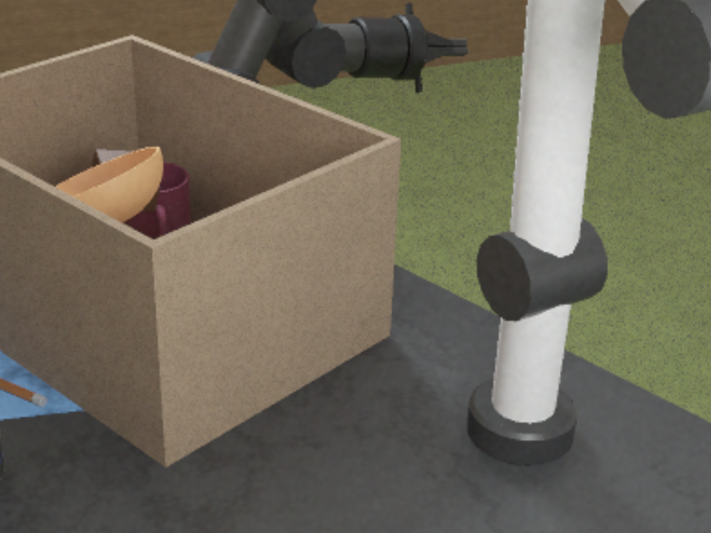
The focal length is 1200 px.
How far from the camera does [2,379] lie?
1.13 metres

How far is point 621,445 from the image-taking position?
1098 mm

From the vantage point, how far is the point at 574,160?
946 millimetres

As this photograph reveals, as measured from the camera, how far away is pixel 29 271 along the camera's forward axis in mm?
1088

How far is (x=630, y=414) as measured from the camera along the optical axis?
1139mm

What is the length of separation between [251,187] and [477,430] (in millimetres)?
390

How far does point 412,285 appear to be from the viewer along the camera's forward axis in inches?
52.44

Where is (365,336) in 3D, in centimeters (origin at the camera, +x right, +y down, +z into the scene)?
(1.0, 7.0, 120.7)

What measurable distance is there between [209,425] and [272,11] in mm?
496

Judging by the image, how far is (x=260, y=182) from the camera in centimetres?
128.2

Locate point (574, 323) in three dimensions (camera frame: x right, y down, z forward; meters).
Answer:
(0.514, 0.134, 2.838)

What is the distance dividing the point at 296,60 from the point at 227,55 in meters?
0.09

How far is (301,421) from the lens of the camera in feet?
3.65

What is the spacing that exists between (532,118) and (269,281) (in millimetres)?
278

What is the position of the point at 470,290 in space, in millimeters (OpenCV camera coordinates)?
(282, 60, 2952)

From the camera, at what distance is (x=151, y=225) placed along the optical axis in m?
1.29
